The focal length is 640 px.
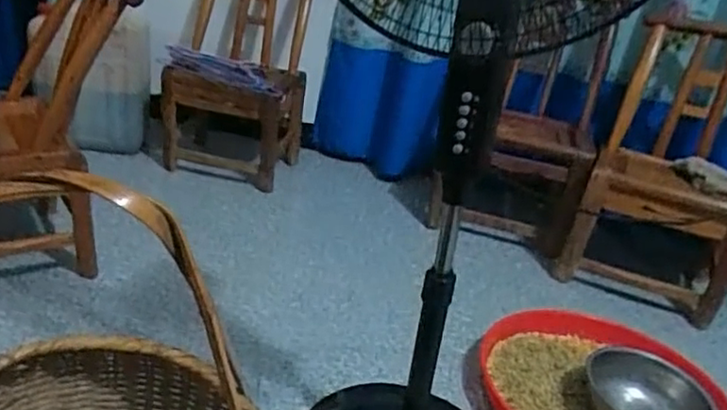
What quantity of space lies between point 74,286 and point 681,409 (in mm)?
1169

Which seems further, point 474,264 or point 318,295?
point 474,264

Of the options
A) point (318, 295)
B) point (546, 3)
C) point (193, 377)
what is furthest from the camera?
point (318, 295)

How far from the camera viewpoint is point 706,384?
1.225 m

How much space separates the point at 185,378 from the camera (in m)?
0.817

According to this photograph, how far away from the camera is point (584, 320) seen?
1.402 metres

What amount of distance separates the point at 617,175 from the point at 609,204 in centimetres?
7.0

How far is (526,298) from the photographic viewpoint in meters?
1.594

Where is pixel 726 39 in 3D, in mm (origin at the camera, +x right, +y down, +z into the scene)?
(809, -369, 1595)

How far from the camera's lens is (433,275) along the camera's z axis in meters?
0.890

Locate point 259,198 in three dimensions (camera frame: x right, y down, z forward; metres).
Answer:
(-0.291, -0.016, 1.763)

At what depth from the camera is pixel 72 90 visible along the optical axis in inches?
49.44

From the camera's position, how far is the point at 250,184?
177.6 centimetres

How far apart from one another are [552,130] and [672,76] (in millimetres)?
291

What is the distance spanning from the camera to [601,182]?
5.008ft

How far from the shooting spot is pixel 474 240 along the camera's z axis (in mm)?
1734

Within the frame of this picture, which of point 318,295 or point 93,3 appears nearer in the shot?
point 93,3

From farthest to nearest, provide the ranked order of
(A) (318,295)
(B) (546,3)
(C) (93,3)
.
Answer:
(A) (318,295) → (C) (93,3) → (B) (546,3)

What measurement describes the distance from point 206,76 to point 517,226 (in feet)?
2.898

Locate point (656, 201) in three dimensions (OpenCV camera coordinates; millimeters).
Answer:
(637, -3, 1512)

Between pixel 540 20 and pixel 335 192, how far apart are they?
118.4 centimetres

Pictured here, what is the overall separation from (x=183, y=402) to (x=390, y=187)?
1193 millimetres

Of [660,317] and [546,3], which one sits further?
[660,317]
